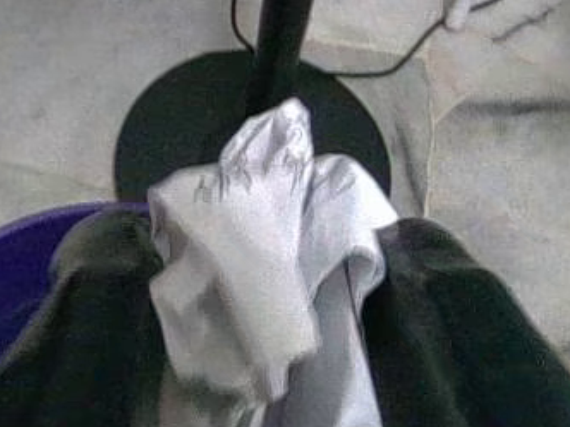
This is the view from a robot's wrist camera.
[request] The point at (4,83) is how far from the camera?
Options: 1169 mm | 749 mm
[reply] 749 mm
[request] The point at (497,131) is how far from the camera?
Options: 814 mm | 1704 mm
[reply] 814 mm
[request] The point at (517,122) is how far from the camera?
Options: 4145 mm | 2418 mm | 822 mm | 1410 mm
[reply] 822 mm
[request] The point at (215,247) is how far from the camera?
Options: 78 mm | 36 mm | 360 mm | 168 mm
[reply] 78 mm
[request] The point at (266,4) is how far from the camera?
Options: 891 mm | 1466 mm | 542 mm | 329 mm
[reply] 542 mm
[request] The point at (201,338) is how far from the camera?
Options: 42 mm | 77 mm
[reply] 77 mm
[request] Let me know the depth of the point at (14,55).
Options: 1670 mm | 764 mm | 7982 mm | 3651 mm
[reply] 764 mm
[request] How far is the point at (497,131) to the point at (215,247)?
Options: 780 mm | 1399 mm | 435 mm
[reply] 780 mm
